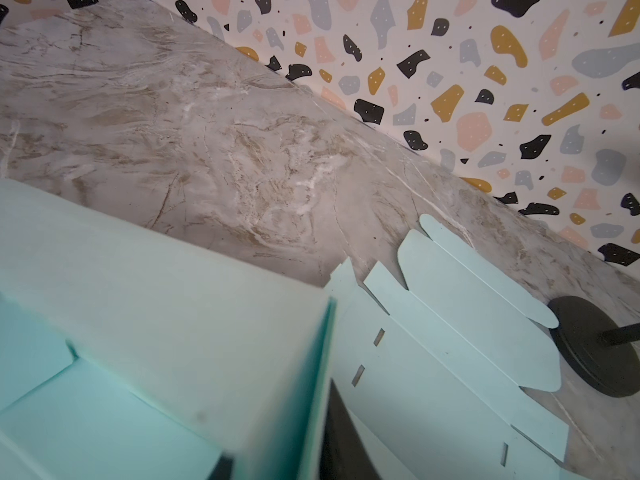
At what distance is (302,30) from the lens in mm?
460

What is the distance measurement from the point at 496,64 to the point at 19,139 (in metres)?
0.609

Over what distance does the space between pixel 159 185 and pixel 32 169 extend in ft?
0.389

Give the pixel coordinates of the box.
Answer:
(164, 311)

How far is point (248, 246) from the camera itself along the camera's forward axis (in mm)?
287

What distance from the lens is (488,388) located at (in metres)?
0.297

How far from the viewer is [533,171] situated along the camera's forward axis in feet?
1.611

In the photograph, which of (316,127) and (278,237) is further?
(316,127)

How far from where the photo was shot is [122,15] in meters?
0.421

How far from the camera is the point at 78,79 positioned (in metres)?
0.321

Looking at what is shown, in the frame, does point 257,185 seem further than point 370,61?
No

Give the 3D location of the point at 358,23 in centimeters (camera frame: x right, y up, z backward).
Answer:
(5.8, 32.0, -43.0)

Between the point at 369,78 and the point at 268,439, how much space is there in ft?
1.715

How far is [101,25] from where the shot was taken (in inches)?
15.38

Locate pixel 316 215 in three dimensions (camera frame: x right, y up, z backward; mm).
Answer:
(-6, 29, -343)

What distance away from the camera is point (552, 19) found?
0.371 m

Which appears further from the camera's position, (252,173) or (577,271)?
(577,271)

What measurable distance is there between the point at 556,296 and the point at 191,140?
0.542m
